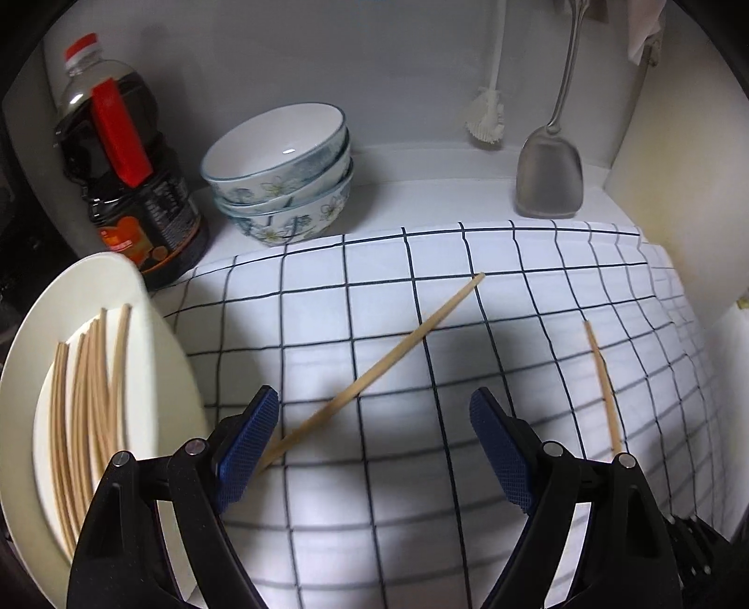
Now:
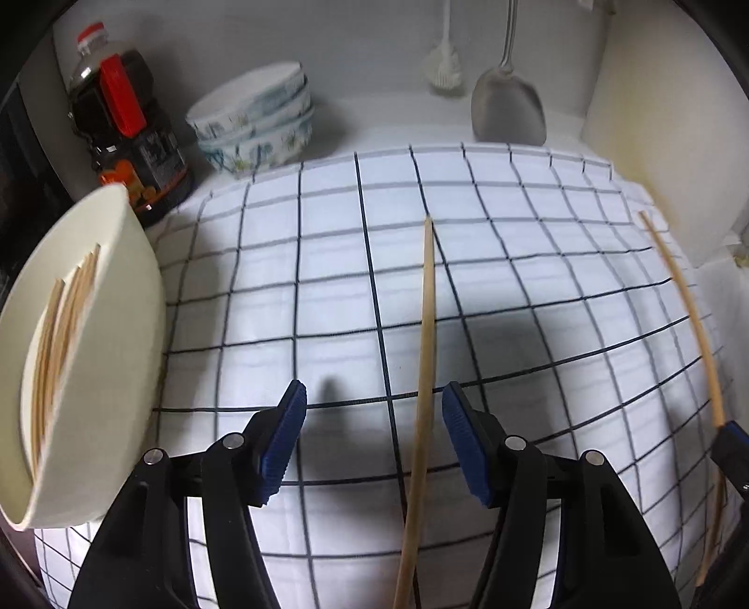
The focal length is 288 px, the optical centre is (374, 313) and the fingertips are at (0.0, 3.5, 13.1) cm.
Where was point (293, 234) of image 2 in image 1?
[345, 330]
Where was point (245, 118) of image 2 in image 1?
[282, 186]
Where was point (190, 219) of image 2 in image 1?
[214, 293]
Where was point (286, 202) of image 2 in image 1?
[331, 289]
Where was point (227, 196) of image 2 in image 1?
[257, 267]
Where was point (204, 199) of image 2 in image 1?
[229, 266]
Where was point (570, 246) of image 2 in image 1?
[605, 337]
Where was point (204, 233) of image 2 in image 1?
[235, 318]
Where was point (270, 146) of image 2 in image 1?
[308, 218]
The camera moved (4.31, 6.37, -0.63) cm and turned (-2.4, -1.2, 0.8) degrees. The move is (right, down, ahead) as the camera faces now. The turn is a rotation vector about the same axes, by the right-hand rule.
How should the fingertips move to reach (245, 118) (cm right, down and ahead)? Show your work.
Match in image 1: (282, 186)
Lens distortion: too large to triangulate
Depth by eye ≈ 17.0 cm
Right of the camera ≈ -10.0 cm
Down from the camera ≈ -15.2 cm
From the fingertips = (right, down, depth) - fingertips = (-10.0, -15.2, 17.0) - (0.0, 3.5, 13.1) = (-10.0, -18.7, 3.9) cm
Between the fingers? no
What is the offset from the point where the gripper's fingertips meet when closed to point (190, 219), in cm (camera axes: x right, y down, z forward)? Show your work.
Match in image 1: (214, 293)
Lens distortion: too large to triangulate
Depth by eye ≈ 21.2 cm
Right of the camera ≈ -16.7 cm
Down from the camera ≈ -8.5 cm
From the fingertips = (right, down, depth) - fingertips = (-16.7, -8.5, 21.2) - (0.0, 3.5, 13.1) = (-16.7, -12.0, 8.1) cm
Between the fingers? no
